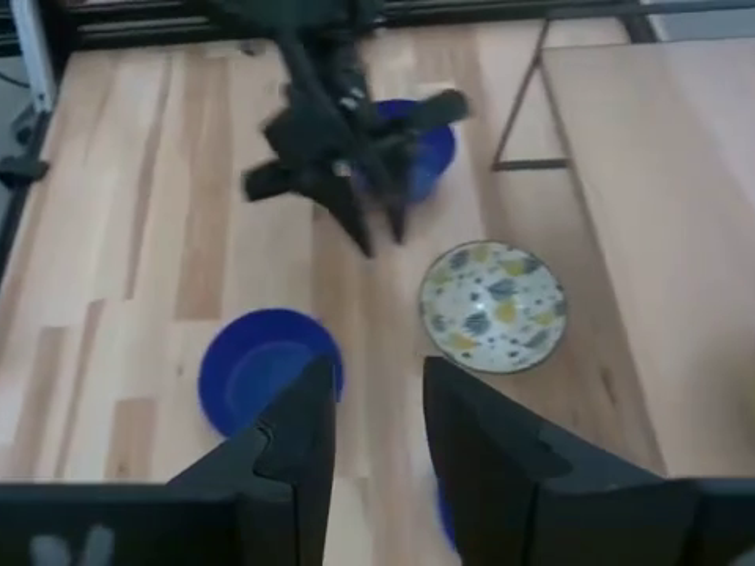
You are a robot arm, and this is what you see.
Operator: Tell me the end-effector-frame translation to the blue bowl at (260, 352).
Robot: 75 millimeters to the left, 161 millimeters down, 310 millimeters forward
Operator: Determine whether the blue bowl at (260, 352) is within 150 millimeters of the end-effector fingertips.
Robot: no
